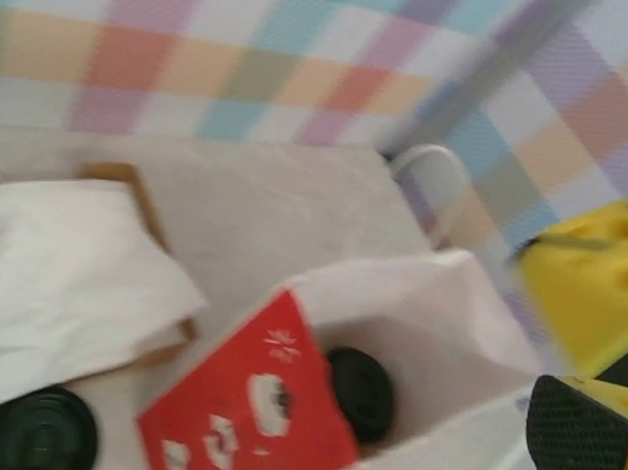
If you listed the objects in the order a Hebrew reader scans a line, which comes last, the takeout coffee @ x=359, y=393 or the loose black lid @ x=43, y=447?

the loose black lid

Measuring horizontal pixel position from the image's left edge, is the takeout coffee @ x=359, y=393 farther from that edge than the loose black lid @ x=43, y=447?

yes

